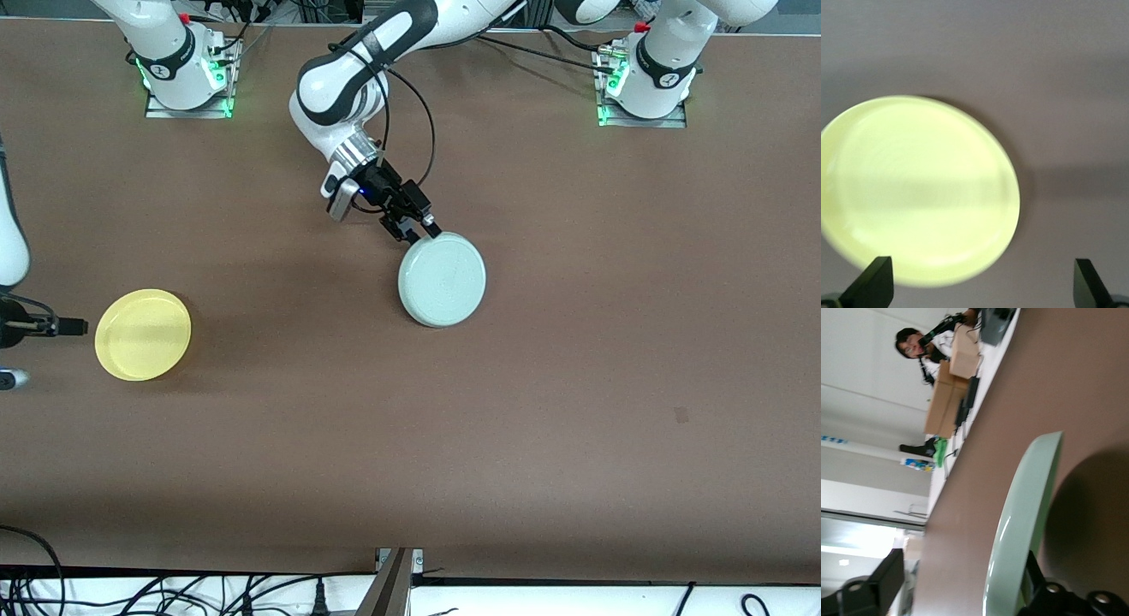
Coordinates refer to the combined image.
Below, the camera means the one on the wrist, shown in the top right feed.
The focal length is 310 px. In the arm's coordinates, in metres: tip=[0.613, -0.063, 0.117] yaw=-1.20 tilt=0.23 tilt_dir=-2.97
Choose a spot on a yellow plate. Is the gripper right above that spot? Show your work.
Yellow plate: at (914, 189)
Where the gripper would land: (999, 179)
Offset right in the picture ≈ -0.078 m
Offset up in the picture ≈ -0.013 m
Picture right, in the arm's axes = (cos(yaw), sin(yaw)) = (cos(-1.20), sin(-1.20)) = (0.362, -0.932)
Picture up, in the arm's axes = (-sin(yaw), cos(yaw)) = (0.932, 0.362)
Move = offset right × picture right + offset up × picture up = -0.078 × (0.362, -0.932) + (-0.013) × (0.932, 0.362) = (-0.040, 0.068) m
Goal = tip + move = (0.613, -0.063) + (-0.040, 0.068) = (0.573, 0.005) m
Distance to move = √((-0.040)² + 0.068²) = 0.079 m
Lined up (within 0.02 m)? 0.079 ≥ 0.02, so no
